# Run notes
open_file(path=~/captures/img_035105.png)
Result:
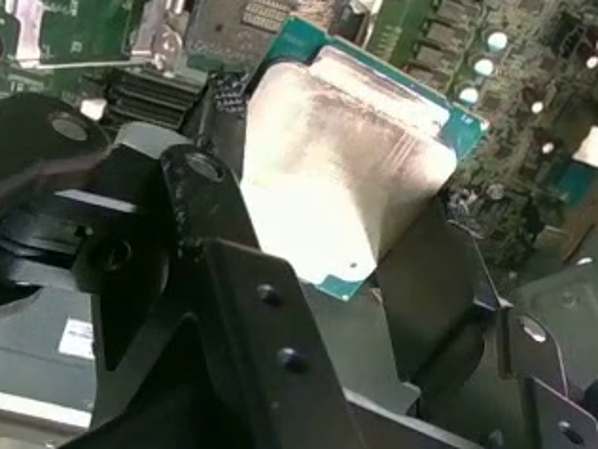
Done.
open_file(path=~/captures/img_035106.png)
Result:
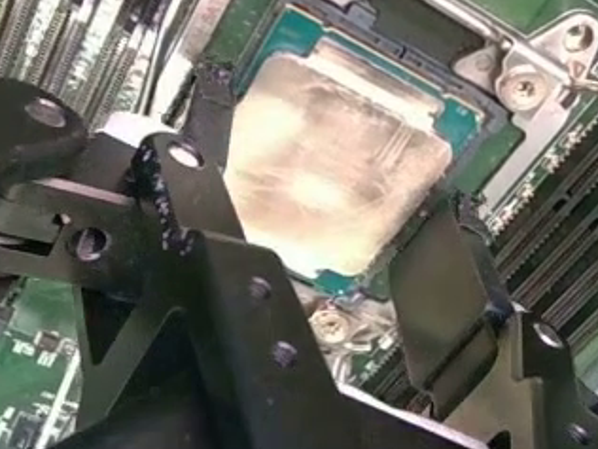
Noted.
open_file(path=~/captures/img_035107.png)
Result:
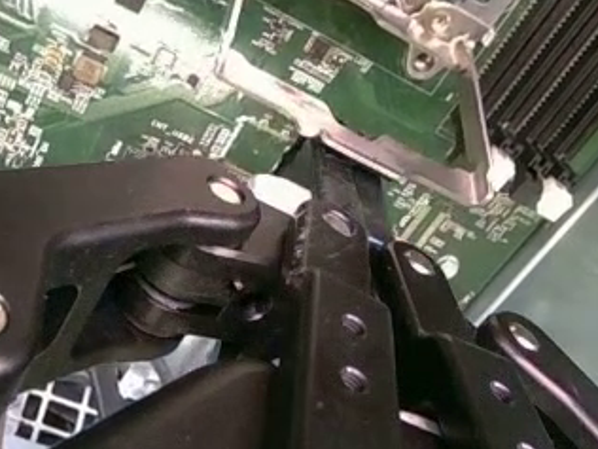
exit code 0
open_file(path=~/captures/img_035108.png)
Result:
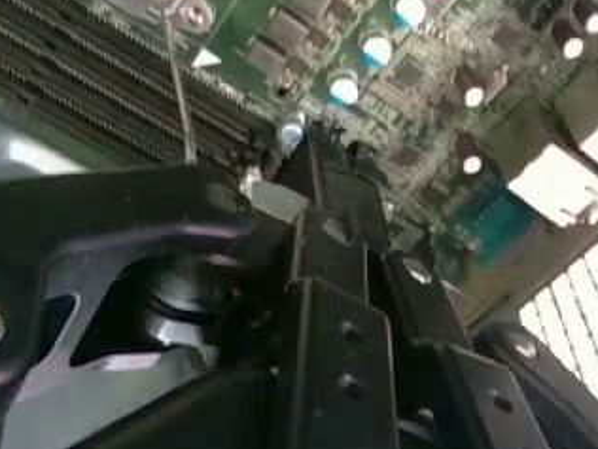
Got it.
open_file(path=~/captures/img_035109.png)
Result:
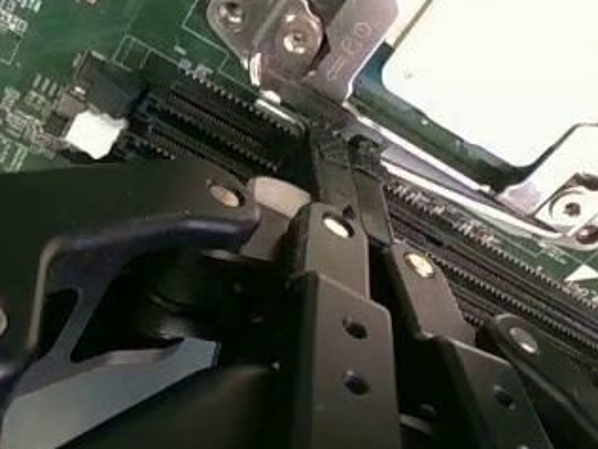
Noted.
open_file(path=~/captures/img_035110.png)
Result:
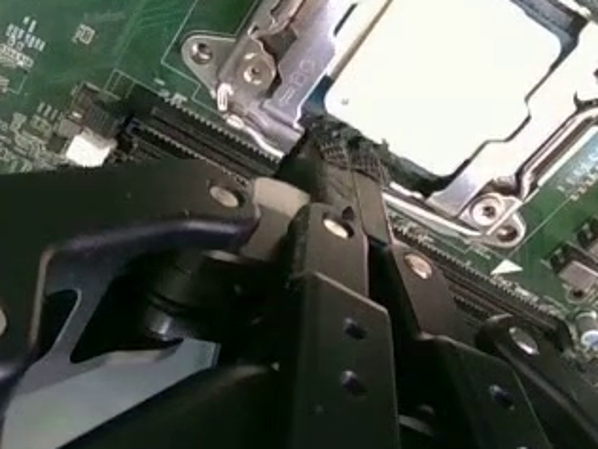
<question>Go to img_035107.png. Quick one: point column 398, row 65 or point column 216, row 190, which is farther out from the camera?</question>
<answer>point column 398, row 65</answer>
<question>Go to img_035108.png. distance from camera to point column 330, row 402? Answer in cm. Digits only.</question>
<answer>7.8</answer>
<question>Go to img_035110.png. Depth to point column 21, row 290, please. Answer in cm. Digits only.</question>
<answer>7.5</answer>
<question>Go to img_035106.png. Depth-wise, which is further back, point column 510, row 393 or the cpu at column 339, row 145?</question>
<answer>cpu at column 339, row 145</answer>
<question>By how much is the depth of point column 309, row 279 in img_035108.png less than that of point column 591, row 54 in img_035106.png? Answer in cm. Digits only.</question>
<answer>4.6</answer>
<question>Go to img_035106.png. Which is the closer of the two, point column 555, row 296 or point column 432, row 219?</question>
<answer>point column 432, row 219</answer>
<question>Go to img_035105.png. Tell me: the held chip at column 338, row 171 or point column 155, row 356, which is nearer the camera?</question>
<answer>point column 155, row 356</answer>
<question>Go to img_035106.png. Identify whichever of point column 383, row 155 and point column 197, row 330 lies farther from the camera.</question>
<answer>point column 383, row 155</answer>
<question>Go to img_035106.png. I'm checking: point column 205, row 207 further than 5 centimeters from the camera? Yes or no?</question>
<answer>Yes</answer>
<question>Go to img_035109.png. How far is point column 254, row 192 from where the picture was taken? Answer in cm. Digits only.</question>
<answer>12.6</answer>
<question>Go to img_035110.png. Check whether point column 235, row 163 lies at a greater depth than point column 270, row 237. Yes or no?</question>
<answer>Yes</answer>
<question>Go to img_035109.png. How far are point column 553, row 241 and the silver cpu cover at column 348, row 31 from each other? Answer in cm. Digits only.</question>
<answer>7.2</answer>
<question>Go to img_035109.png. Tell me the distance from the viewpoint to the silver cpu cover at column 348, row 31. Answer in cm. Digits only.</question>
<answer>13.8</answer>
